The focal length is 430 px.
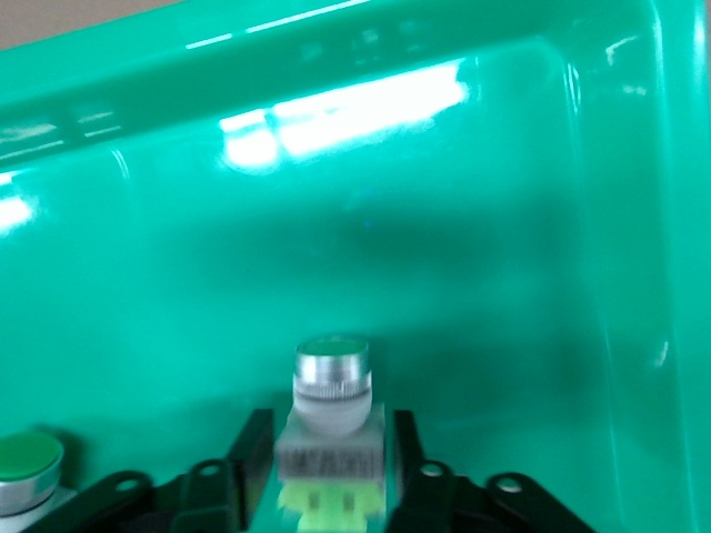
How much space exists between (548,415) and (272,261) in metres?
0.122

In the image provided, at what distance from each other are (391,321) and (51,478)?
0.147 metres

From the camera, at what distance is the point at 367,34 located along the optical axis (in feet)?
0.422

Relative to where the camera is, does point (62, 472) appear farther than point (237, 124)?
Yes

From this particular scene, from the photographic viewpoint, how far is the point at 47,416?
17.9cm

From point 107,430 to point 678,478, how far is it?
0.221m

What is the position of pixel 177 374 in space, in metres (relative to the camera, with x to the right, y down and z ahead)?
(-0.073, 0.041, 0.171)

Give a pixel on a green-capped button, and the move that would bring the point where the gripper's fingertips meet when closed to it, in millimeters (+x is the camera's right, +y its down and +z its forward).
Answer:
(331, 416), offset (2, -16, -27)

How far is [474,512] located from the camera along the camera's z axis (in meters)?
0.105

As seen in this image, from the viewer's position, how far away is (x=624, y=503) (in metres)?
0.174

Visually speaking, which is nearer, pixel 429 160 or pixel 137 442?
pixel 429 160

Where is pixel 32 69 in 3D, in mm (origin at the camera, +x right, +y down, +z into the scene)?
(-94, -58, 123)

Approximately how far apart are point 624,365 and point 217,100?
17.0 centimetres

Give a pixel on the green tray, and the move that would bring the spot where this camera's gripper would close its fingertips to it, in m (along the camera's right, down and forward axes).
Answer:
(444,222), offset (0.040, -0.079, -0.013)

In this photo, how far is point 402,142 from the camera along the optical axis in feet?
0.477

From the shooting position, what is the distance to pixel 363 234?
0.154 metres

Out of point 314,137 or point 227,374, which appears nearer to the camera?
point 314,137

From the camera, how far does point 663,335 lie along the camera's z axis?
5.56 inches

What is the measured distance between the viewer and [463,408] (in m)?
0.169
